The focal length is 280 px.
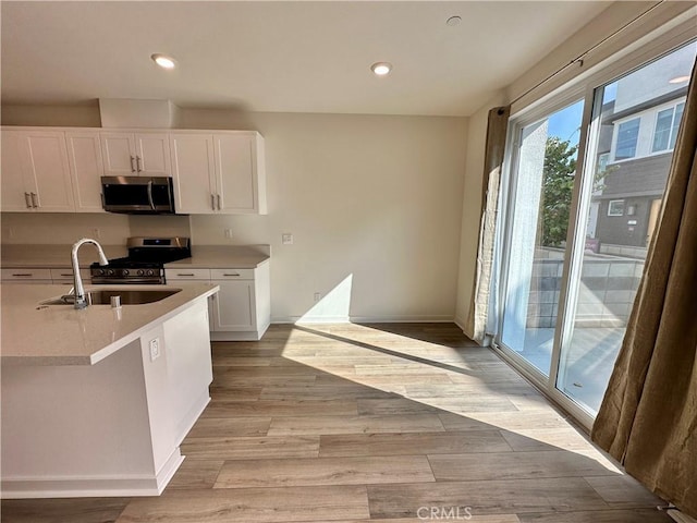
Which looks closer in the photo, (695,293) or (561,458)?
(695,293)

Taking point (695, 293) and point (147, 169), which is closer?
point (695, 293)

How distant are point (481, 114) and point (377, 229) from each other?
1.78 metres

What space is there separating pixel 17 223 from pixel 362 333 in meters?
4.36

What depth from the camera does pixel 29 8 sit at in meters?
1.75

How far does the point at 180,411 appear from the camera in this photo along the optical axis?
1.79 m

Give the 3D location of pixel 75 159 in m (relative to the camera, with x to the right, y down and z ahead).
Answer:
(-2.99, -1.12, 3.08)

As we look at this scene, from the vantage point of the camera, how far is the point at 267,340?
3.29m

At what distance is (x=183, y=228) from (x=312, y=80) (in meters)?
2.34

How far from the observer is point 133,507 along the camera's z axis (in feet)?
4.56

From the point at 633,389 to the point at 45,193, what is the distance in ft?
17.2

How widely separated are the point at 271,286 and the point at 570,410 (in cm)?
324

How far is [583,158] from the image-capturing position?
1.97 m

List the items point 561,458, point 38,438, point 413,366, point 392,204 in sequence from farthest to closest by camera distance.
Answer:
point 392,204
point 413,366
point 561,458
point 38,438

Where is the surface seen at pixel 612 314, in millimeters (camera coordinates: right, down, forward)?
(1688, 338, 1797)

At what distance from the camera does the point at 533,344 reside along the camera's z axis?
264cm

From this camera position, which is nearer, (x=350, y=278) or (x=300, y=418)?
(x=300, y=418)

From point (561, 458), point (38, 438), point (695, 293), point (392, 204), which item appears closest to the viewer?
point (695, 293)

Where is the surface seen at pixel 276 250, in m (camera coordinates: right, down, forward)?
(-0.95, -0.15, 3.70)

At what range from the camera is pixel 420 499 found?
1443 mm

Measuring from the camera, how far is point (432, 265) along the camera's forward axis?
12.5 feet

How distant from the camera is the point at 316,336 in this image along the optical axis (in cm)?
343

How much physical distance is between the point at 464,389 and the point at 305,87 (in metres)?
3.18
